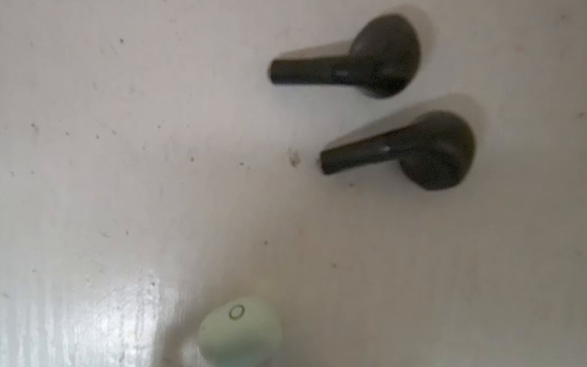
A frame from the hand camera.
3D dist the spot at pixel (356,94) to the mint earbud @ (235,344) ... 66 millimetres
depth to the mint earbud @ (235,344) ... 95 millimetres
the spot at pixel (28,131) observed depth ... 97 millimetres
